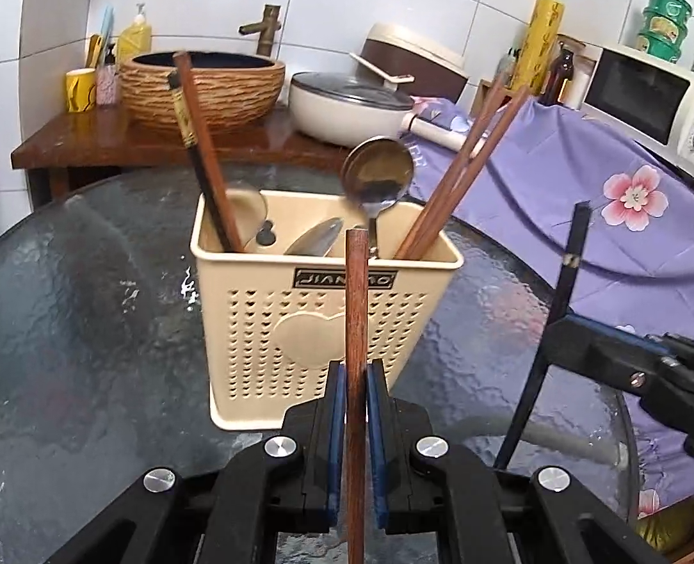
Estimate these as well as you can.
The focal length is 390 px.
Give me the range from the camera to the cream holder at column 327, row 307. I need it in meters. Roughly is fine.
0.20 meters

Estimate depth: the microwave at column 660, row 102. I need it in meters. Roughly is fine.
0.65 meters

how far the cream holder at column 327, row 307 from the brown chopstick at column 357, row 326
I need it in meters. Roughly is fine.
0.09 meters

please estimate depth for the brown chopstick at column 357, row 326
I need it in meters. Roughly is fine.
0.12 meters

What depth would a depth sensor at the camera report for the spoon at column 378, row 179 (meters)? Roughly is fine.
0.22 meters

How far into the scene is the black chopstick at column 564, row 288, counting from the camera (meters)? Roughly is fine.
0.13 meters

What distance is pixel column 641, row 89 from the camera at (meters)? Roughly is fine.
0.70 meters

